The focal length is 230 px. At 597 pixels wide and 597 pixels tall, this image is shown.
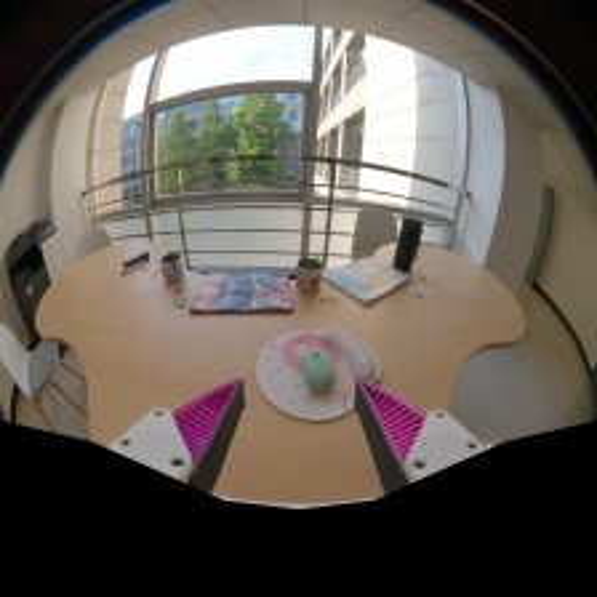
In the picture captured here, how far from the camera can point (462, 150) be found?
1.532 m

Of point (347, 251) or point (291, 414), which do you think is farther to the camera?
point (347, 251)

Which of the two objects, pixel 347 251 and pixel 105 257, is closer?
pixel 105 257

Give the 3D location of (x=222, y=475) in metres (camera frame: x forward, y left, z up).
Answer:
(0.255, 0.114, -0.265)

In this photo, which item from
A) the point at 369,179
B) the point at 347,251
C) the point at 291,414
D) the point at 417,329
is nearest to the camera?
the point at 291,414

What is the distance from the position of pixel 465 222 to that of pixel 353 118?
1.609 metres

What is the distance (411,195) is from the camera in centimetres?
192.7

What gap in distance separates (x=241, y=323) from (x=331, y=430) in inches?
13.01

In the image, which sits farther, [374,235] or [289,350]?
[374,235]

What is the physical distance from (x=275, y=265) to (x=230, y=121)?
142.5cm

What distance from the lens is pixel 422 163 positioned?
2311 mm

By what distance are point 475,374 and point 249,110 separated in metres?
2.194

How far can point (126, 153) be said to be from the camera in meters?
1.457

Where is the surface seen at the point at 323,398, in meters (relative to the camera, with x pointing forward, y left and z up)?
(0.391, -0.045, -0.181)

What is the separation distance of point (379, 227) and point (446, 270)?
2.383 feet

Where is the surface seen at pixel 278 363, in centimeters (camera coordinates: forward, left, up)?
(45.5, 4.1, -13.2)

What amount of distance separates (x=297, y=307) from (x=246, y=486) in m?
0.454

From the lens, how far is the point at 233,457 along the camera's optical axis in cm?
28.7

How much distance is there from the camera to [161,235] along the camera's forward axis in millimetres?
1972

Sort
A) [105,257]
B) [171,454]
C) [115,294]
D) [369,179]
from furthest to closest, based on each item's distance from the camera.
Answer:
1. [369,179]
2. [105,257]
3. [115,294]
4. [171,454]

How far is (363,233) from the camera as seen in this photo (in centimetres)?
151.3

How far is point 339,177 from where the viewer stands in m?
1.727

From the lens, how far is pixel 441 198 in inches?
75.59
